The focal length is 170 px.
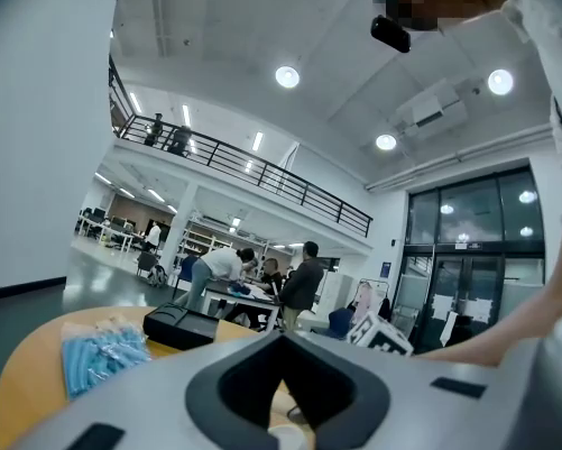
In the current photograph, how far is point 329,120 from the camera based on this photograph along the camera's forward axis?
14.171ft

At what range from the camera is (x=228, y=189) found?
3.630 metres

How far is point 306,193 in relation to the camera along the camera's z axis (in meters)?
4.758

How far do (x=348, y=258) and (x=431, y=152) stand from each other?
4168mm

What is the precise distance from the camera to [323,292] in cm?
541.9

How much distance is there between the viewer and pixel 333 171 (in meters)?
5.245

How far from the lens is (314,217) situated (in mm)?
4280

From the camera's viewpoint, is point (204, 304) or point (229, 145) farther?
point (229, 145)

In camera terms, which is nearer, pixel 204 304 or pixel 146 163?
pixel 204 304

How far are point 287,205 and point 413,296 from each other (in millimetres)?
3990

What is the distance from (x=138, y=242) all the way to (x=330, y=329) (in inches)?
227.92

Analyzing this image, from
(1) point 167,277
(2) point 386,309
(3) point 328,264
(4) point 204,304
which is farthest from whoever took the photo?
(3) point 328,264

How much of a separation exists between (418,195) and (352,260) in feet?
9.747

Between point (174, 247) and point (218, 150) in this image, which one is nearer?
point (174, 247)

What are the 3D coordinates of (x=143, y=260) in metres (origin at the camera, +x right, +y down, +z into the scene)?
(-3.045, 0.705, 3.082)

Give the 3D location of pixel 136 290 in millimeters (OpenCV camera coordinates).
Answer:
(-2506, 1039, 2258)

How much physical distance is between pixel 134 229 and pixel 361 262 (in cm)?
736.5

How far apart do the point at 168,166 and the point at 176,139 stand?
0.803m

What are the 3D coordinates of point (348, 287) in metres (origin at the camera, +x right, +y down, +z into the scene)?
(2.183, 2.000, 4.969)

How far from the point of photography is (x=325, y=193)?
4826mm

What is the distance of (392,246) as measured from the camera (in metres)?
4.239

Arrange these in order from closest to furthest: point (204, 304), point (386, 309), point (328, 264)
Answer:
point (204, 304) < point (386, 309) < point (328, 264)

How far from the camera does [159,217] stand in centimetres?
478.5
